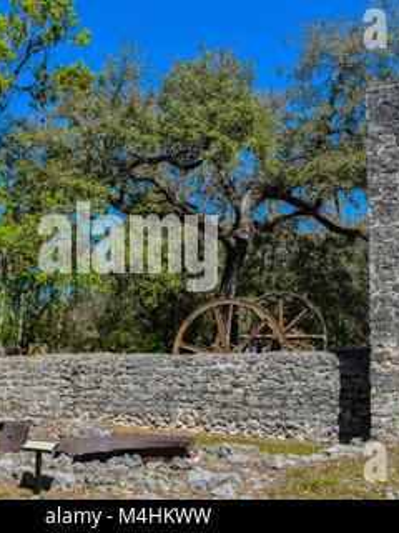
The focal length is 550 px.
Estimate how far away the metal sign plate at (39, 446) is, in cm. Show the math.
Endpoints: (22, 445), (56, 447)
Real size ≈ 31.4 cm
Size in pixels = √((56 − 22)² + (447 − 445)²) = 34 px
Distance = focal length × real size ÷ size in pixels = 550 × 31.4 ÷ 34 = 507.9 cm
